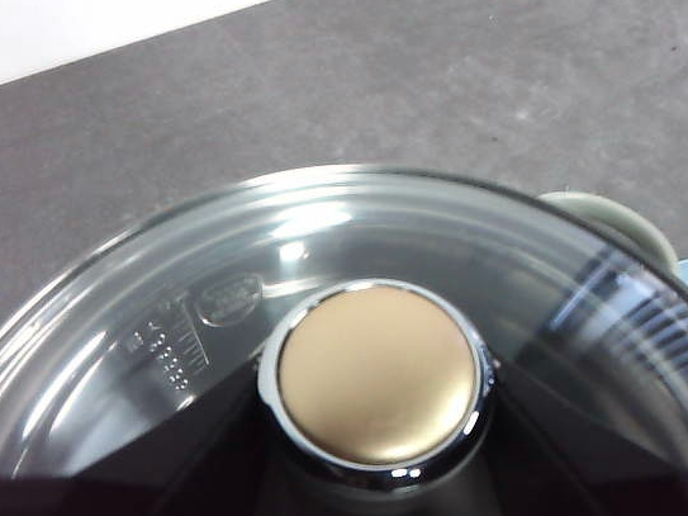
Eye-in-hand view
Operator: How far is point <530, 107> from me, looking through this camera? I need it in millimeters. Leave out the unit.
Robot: 468
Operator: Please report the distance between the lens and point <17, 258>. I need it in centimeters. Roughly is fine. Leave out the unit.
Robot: 39
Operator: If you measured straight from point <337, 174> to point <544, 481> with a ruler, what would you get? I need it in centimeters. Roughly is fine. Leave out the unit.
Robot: 16
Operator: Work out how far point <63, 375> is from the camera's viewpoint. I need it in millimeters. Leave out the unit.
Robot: 186
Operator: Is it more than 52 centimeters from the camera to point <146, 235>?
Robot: no
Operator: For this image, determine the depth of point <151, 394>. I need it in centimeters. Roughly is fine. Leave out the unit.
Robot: 20
